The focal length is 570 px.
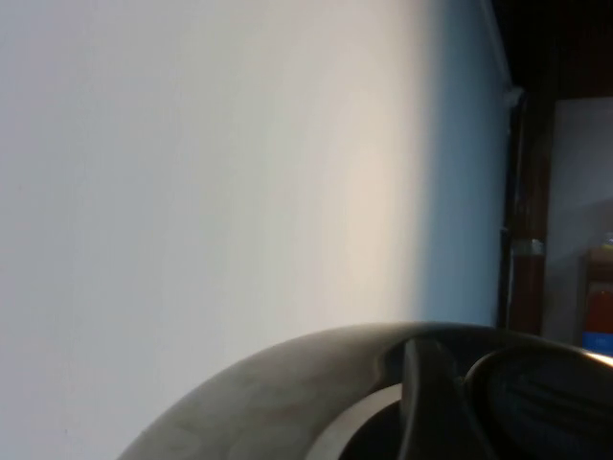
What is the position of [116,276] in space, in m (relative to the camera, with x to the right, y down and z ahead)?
(-0.146, 0.034, 0.439)

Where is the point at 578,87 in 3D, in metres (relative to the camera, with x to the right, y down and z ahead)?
(1.202, -0.643, 2.576)

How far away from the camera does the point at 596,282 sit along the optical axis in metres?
2.471

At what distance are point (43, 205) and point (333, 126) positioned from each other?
0.475 m

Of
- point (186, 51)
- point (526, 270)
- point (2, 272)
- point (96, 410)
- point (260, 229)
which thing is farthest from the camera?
point (526, 270)

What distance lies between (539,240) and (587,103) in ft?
2.408

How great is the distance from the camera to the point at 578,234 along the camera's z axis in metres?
2.532

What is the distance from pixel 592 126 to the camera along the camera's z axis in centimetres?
261.3

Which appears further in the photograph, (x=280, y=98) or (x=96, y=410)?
(x=280, y=98)

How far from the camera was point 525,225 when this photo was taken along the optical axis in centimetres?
240.6

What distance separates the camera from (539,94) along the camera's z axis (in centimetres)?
247.5

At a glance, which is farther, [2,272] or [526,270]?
[526,270]

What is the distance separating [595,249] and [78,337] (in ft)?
8.277

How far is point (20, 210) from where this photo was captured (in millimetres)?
363

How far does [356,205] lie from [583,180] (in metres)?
2.066

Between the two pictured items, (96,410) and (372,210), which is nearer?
(96,410)

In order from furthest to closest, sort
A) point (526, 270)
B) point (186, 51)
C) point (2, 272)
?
point (526, 270) → point (186, 51) → point (2, 272)

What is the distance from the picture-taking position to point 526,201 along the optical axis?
2.416 m

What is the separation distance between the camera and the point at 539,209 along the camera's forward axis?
241.0 centimetres

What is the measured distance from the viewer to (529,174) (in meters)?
2.427

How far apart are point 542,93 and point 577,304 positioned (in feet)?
2.999

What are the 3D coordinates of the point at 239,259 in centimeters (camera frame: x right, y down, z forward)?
(-6.9, 2.8, 58.4)

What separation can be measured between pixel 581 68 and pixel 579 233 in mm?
737
